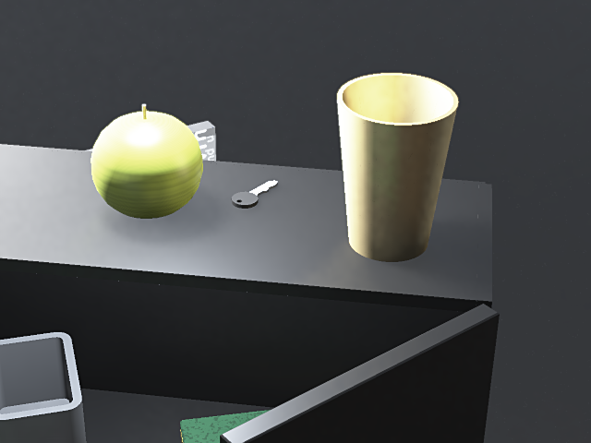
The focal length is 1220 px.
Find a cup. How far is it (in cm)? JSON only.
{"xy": [393, 161], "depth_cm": 75.5}
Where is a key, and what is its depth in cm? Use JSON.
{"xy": [251, 196], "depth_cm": 87.0}
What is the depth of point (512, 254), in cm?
370.0
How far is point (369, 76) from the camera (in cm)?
80.0
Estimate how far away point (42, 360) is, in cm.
100.9
